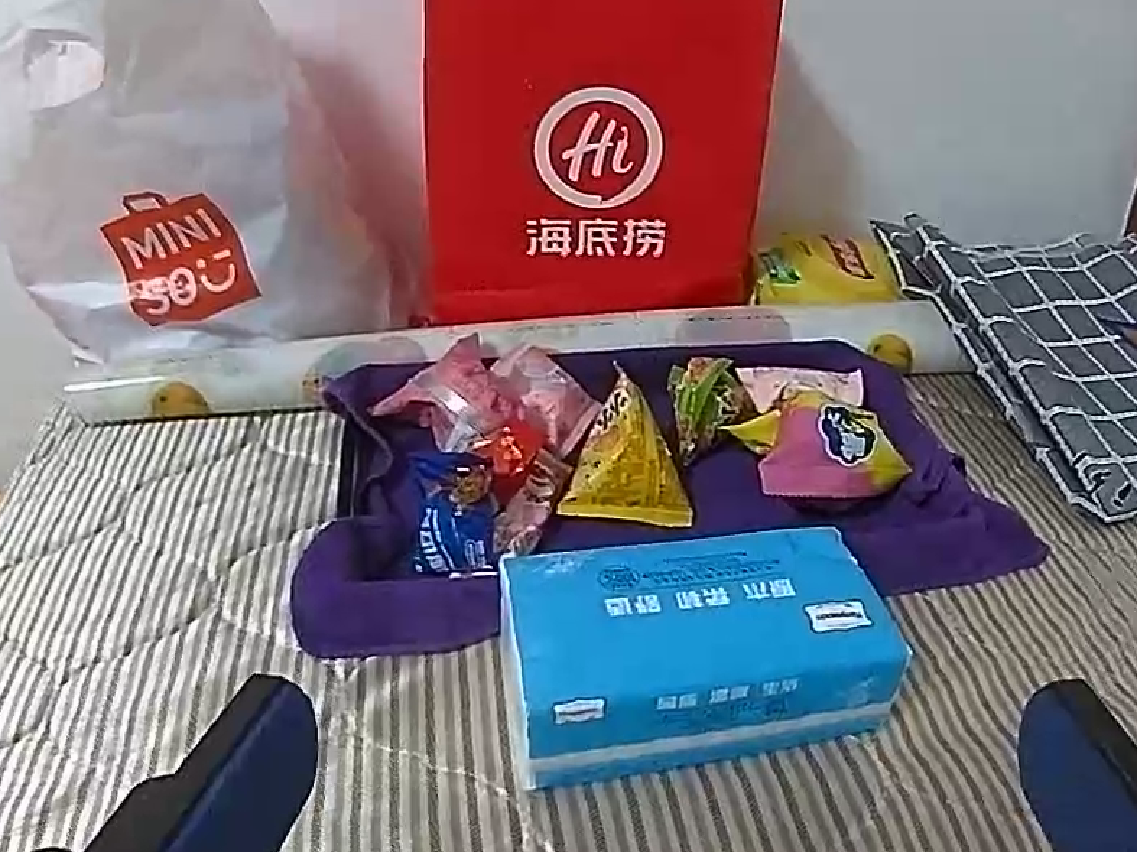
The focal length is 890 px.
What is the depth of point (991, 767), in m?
0.355
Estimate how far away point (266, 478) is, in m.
0.496
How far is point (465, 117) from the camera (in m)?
0.537
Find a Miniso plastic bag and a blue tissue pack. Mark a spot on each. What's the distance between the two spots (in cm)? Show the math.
Miniso plastic bag: pixel (158, 153), depth ≈ 44.4 cm
Blue tissue pack: pixel (663, 656), depth ≈ 32.9 cm
Difference across the image ≈ 38.9 cm
Depth difference = 44.4 - 32.9 = 11.5 cm
Total distance = √(difference across the image² + depth difference²) = √(38.9² + 11.5²) = 40.6 cm
